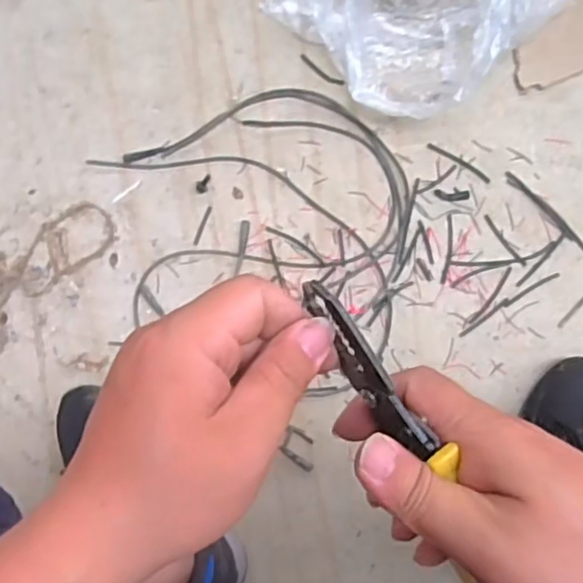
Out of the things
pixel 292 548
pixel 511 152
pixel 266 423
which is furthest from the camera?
pixel 511 152

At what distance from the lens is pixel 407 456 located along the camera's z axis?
23.0 cm

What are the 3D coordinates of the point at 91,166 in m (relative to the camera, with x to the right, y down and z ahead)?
(-0.231, -0.137, 0.781)

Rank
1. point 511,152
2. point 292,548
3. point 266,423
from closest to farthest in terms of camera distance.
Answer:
1. point 266,423
2. point 292,548
3. point 511,152

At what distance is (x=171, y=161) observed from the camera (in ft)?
2.555

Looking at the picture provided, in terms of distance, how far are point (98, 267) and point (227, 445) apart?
1.951 feet

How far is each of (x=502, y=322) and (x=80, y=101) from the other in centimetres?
54.8

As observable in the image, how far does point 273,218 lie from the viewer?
30.34 inches

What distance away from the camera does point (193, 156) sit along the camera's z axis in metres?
0.779

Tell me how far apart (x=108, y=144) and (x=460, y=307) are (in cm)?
44.6

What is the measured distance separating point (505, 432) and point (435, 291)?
0.534 meters

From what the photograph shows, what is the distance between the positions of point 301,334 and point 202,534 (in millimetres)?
80

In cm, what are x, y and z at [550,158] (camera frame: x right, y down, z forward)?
(29.7, -14.5, 77.4)

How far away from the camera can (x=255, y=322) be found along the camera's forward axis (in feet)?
0.766

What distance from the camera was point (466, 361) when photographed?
0.750 meters

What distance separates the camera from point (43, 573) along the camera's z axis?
19.8cm

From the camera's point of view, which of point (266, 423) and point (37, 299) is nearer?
point (266, 423)

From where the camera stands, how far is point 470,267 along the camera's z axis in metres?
0.760

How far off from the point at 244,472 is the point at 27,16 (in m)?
0.758

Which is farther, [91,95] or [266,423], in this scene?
[91,95]

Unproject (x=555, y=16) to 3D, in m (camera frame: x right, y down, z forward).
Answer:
(0.301, -0.304, 0.794)

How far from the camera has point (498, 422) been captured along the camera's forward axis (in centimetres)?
23.3
